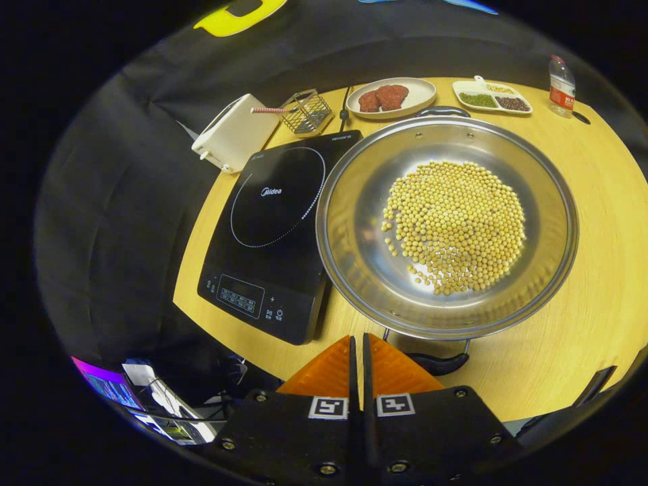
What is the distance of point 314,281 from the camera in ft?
0.789

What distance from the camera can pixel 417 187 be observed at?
245 mm

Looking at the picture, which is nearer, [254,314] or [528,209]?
[528,209]

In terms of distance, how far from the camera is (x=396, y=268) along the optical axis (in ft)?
0.738

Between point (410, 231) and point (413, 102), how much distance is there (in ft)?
1.190

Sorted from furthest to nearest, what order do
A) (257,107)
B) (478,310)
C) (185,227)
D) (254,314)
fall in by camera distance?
(185,227)
(257,107)
(254,314)
(478,310)

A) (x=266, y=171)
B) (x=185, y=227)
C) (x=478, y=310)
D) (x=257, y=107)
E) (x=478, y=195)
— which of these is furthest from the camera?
(x=185, y=227)

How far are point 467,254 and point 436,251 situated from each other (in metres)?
0.035

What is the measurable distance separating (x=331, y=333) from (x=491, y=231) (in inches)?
9.41

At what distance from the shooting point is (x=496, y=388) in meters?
0.123

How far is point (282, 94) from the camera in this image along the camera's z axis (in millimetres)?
538

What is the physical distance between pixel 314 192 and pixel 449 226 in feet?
0.604

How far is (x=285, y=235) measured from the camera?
0.291 m

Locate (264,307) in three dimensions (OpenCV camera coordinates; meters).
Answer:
(-0.080, 0.094, 0.264)

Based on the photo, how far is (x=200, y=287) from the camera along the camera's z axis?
1.194ft

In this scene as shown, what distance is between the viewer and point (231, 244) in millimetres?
349

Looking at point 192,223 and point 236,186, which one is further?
point 192,223

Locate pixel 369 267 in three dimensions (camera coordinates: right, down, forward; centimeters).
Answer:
(4.9, 3.0, 22.6)

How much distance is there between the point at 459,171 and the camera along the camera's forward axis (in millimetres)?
222

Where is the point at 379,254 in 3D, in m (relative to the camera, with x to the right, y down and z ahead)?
(0.063, 0.015, 0.237)

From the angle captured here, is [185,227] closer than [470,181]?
No

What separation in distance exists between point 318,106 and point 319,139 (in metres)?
0.202

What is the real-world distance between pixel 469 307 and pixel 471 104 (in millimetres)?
425
